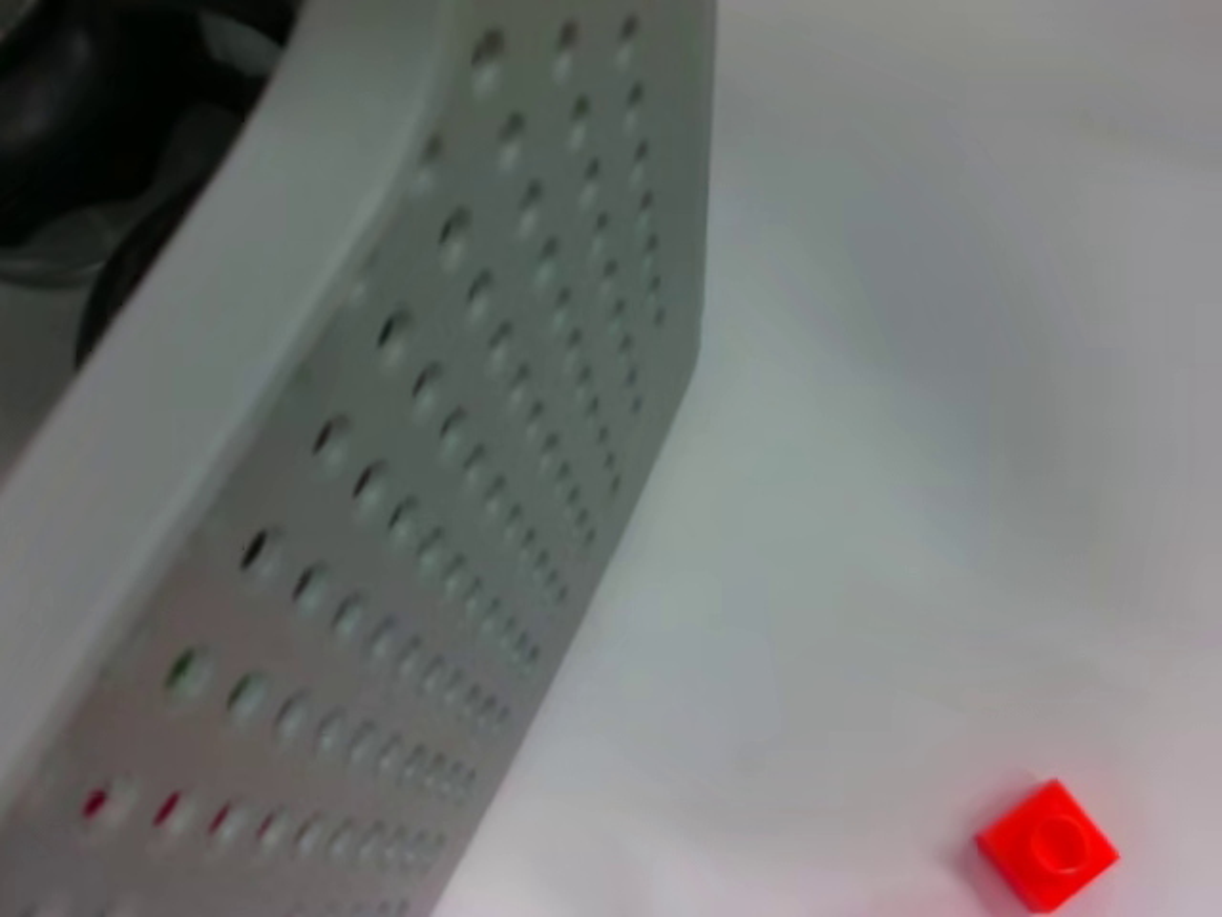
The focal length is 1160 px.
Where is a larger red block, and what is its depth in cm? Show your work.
Position in the image: (1045, 849)
Edge pixels: (1006, 882), (1085, 816)
Span in pixels = √((1085 − 1006)² + (882 − 816)²) = 103 px
Real span ≈ 1.7 cm
Depth = focal length × real span ÷ span in pixels = 1160 × 1.7 ÷ 103 = 19.1 cm
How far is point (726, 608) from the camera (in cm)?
21.6
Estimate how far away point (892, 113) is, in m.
0.247
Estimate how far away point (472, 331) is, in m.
0.113
